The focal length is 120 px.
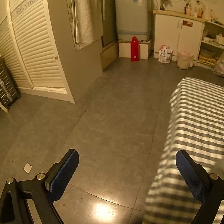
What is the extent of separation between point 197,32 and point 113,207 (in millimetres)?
2157

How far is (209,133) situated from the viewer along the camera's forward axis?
0.220 meters

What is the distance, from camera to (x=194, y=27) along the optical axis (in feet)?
3.782

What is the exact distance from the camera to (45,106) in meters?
1.216

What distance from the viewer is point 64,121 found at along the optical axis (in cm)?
102.0

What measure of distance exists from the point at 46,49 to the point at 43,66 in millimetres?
221

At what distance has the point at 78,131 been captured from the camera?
36.37 inches

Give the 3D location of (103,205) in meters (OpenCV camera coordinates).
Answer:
(-0.066, 0.515, 0.546)

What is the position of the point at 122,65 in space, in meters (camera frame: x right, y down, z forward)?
(0.130, -0.666, 1.673)

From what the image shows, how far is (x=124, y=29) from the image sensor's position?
1.550m

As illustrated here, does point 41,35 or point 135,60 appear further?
point 135,60

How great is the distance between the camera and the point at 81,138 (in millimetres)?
876

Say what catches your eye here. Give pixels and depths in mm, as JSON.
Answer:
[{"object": "red bottle", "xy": [134, 48], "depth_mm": 1610}, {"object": "table", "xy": [208, 119], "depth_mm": 248}]

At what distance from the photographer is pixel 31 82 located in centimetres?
134.9

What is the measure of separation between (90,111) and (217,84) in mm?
1628

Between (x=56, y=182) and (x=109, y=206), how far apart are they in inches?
26.18

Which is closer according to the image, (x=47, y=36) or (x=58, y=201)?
(x=58, y=201)

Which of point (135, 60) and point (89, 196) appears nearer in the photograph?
point (89, 196)
